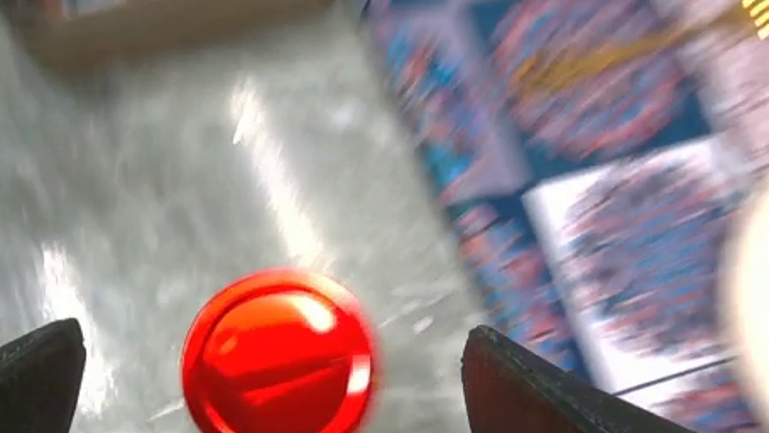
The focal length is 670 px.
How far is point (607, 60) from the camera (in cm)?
38.2
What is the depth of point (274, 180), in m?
0.364
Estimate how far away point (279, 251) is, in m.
0.355
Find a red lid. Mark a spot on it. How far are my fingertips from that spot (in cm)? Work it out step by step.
Where the fingertips would meet: pixel (268, 340), depth ≈ 14.9 cm
Red lid: pixel (276, 361), depth ≈ 20.9 cm
Ahead = object depth - fingertip depth = 20.9 - 14.9 = 6.0 cm
Right of the fingertips ≈ 0.0 cm
Down from the fingertips ≈ 1.4 cm
Straight-line distance = √(ahead² + right² + down²) = √(6.0² + 0.0² + 1.4²) = 6.2 cm
